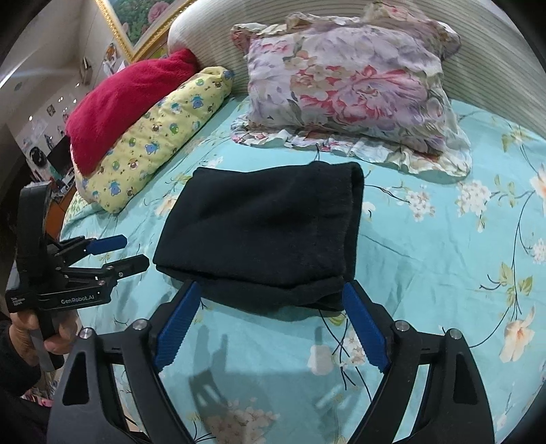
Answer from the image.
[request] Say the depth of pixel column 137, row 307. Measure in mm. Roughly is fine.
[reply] 261 millimetres
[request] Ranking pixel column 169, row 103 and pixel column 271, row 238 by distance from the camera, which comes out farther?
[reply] pixel column 169, row 103
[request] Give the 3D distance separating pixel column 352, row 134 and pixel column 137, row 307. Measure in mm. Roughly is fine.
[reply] 442 millimetres
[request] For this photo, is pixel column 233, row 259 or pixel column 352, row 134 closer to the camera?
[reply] pixel column 233, row 259
